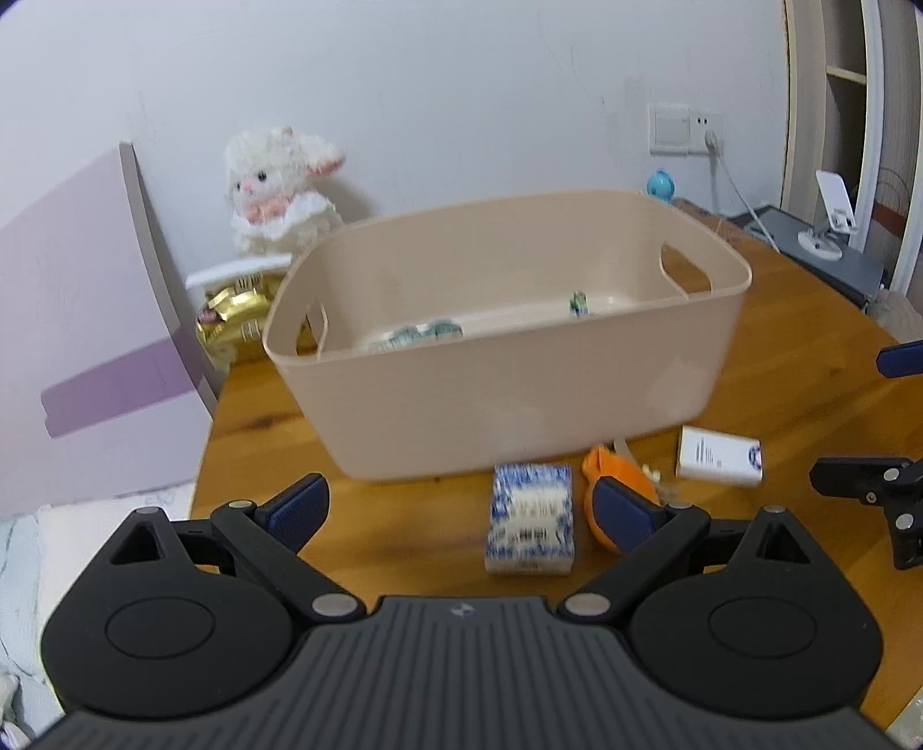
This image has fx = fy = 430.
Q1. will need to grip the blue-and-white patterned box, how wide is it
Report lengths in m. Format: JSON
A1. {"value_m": 0.047}

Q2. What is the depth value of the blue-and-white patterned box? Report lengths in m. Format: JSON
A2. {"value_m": 0.220}

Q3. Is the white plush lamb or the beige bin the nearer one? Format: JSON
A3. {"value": "beige bin"}

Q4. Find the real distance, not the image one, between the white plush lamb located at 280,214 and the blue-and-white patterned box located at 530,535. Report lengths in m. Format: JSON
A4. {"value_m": 0.439}

